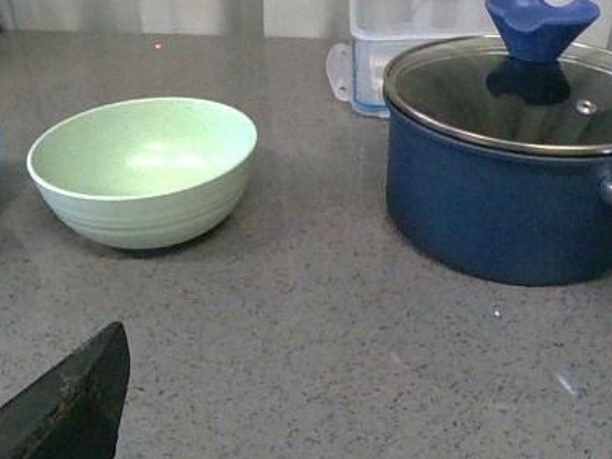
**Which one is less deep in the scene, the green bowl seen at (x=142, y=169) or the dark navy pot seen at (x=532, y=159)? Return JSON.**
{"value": "dark navy pot"}

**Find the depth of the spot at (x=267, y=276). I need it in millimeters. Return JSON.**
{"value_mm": 361}

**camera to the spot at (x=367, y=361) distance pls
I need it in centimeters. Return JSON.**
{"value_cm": 30.4}

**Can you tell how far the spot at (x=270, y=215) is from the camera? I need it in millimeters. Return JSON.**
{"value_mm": 412}

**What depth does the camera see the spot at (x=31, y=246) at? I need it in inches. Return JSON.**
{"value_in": 15.5}

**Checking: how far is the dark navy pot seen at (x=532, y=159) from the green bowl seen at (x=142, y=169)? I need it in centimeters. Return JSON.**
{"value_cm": 25.4}

